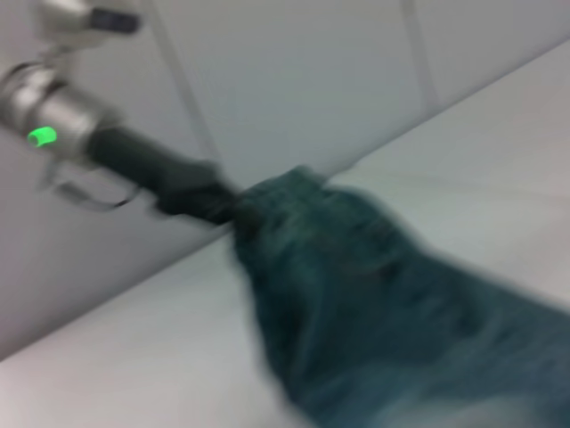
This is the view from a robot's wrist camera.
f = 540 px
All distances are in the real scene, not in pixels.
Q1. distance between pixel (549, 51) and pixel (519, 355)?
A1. It's about 33.5 inches.

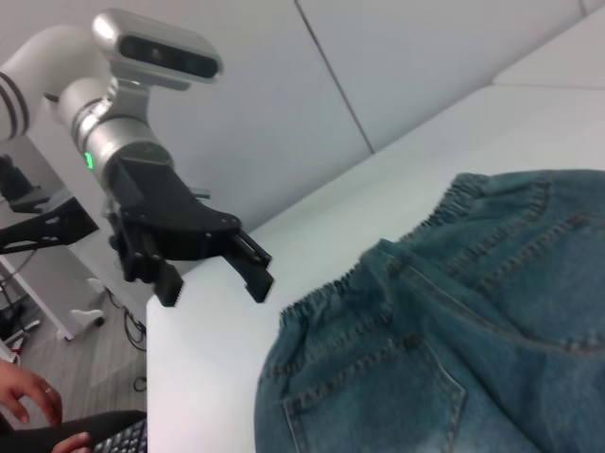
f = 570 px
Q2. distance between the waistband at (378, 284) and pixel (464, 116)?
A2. It's about 15.4 inches.

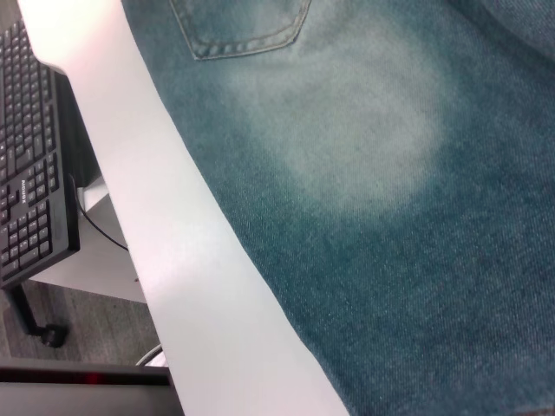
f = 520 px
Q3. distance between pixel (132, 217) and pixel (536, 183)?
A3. It's about 8.4 inches.

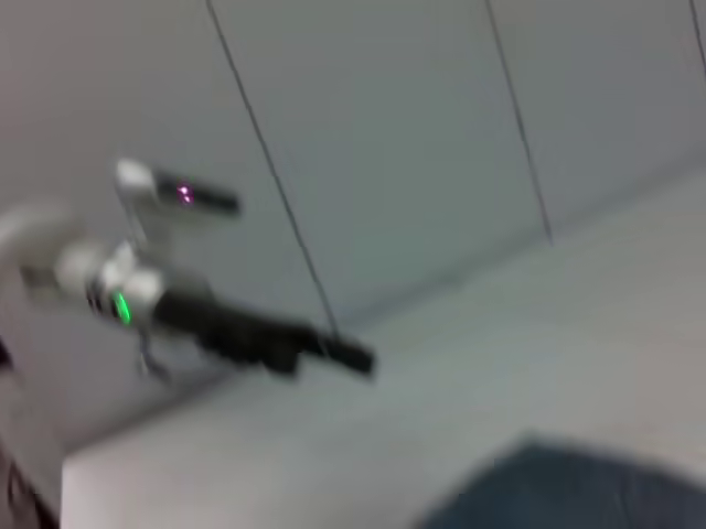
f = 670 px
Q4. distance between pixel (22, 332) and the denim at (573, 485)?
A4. It's about 25.7 inches.

